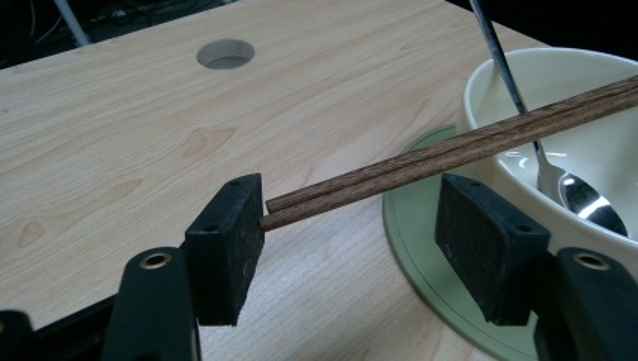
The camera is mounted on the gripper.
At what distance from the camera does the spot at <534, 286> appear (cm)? 6.8 cm.
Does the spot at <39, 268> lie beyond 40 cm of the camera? No.
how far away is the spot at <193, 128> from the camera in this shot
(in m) 0.225 m.
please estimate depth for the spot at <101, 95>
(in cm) 24.5 cm.
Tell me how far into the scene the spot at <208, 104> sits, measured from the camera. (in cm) 24.1 cm.
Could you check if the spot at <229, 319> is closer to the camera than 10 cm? Yes.
